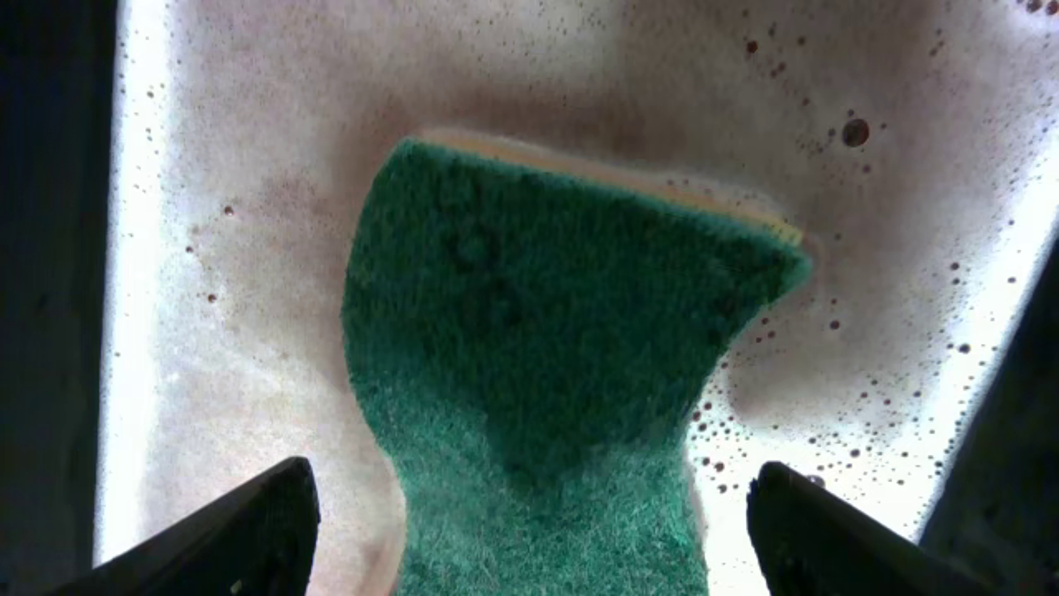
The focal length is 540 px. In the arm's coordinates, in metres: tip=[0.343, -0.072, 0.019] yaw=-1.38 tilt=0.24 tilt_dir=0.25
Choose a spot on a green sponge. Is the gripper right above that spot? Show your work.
Green sponge: pixel (546, 413)
Going straight down, the gripper lands at: (529, 488)
Gap right in the picture ≈ 0.002 m
Gap up in the picture ≈ 0.017 m
Picture right, in the arm's axes = (cos(yaw), sin(yaw)) = (cos(-1.38), sin(-1.38)) = (0.190, -0.982)
Picture up, in the arm's axes = (-sin(yaw), cos(yaw)) = (0.982, 0.190)
Move = gap right × picture right + gap up × picture up = 0.002 × (0.190, -0.982) + 0.017 × (0.982, 0.190) = (0.017, 0.001) m
Goal = tip + move = (0.343, -0.072) + (0.017, 0.001) = (0.360, -0.071) m
Distance to move = √(0.017² + 0.001²) = 0.017 m
Lined up (within 0.02 m)? 0.017 < 0.02, so yes
